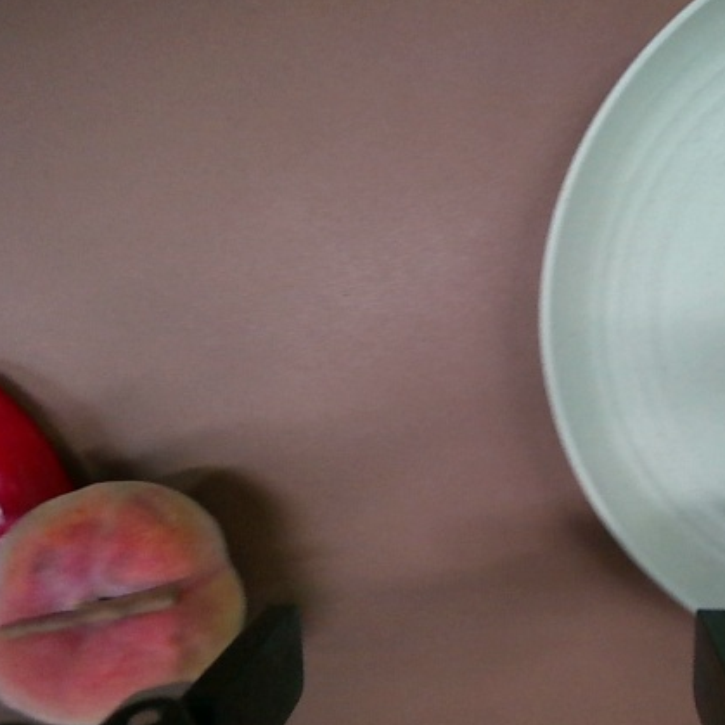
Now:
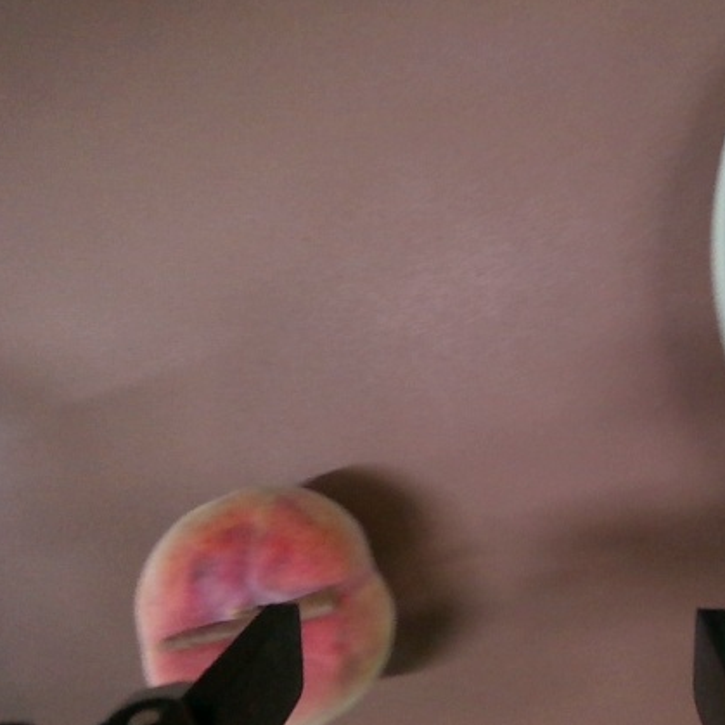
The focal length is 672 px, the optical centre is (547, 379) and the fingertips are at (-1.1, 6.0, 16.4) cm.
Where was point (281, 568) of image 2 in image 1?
[125, 563]
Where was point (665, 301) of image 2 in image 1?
[511, 336]
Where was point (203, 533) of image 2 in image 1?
[48, 527]
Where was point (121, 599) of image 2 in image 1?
out of view
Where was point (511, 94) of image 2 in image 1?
[384, 127]
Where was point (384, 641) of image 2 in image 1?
[228, 633]
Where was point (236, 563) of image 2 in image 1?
[80, 556]
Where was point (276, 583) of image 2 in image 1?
[119, 577]
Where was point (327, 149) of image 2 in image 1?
[206, 160]
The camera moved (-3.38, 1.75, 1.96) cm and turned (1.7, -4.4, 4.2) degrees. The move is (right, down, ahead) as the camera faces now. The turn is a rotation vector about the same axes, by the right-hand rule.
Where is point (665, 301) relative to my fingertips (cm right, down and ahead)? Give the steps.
Same point in image 1: (511, 336)
Lens distortion: small
Corrected for the turn = (511, 336) rotated by (-1.7, 4.4, -4.2) degrees = (560, 357)
Shift in x = 560 − 665 = -105 px
Pixels from centre = 560 − 547 = 13 px
Depth = (focal length × move right − pixels from centre × move ahead) / shift = (672 × (-3.38) − 13 × 1.96) / (-105) = (-2271.36 − 25.48) / (-105) = -2296.84 / (-105) = 21.9 cm
Right of the camera = (x − centre x) × depth / focal length = (665 − 547) × 21.9 / 672 = 3.8 cm
Down from the camera = (y − centre y) × depth / focal length = (301 − 379) × 21.9 / 672 = -2.5 cm
From the fingertips = (right, down, depth) − fingertips = (3.8, -2.5, 21.9) − (-1.1, 6.0, 16.4) = (4.9, -8.5, 5.5) cm
If I closed now, would that point be between the fingertips? no
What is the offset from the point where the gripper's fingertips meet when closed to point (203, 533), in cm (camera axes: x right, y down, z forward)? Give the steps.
Same point in image 1: (48, 527)
Lens distortion: small
Corrected for the turn = (48, 527) rotated by (-1.7, 4.4, -4.2) degrees = (133, 573)
Shift in x = 133 − 203 = -70 px
Pixels from centre = 133 − 547 = -414 px
Depth = (focal length × move right − pixels from centre × move ahead) / shift = (672 × (-3.38) − (-414) × 1.96) / (-70) = (-2271.36 − (-811.44)) / (-70) = -1459.92 / (-70) = 20.9 cm
Right of the camera = (x − centre x) × depth / focal length = (203 − 547) × 20.9 / 672 = -10.7 cm
Down from the camera = (y − centre y) × depth / focal length = (533 − 379) × 20.9 / 672 = 4.8 cm
From the fingertips = (right, down, depth) − fingertips = (-10.7, 4.8, 20.9) − (-1.1, 6.0, 16.4) = (-9.6, -1.2, 4.5) cm
If I closed now, would that point be between the fingertips? no
